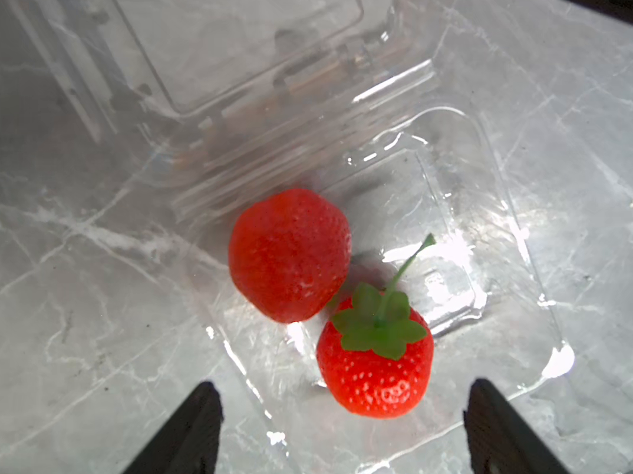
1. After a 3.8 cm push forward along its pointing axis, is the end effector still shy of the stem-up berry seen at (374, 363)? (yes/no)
no
